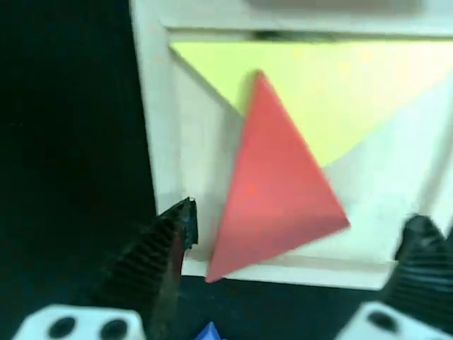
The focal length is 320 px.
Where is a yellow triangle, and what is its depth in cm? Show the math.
Pixel: (337, 88)
Endpoints: (312, 43), (313, 153)
Size in the image = √((313 - 312)² + (153 - 43)²) = 110 px
Actual size ≈ 4.0 cm
Distance = focal length × actual size / size in the image = 320 × 4.0 / 110 = 11.6 cm
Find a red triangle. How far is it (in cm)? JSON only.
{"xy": [282, 205], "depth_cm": 13.4}
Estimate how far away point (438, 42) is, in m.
0.106
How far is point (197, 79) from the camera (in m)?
0.116
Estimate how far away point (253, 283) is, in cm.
16.6
